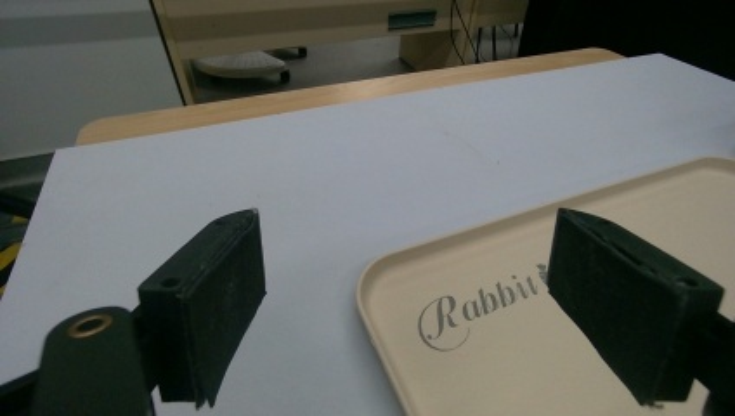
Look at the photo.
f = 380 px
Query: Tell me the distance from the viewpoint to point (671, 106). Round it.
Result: The camera is 44 cm from point (671, 106).
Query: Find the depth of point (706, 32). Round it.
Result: 84 cm.
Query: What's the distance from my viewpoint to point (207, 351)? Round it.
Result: Point (207, 351) sits about 7 cm away.
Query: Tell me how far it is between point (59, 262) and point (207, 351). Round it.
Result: Roughly 25 cm in a straight line.
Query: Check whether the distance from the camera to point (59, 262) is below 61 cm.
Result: Yep.
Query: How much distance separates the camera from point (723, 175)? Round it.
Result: 33 cm from the camera.
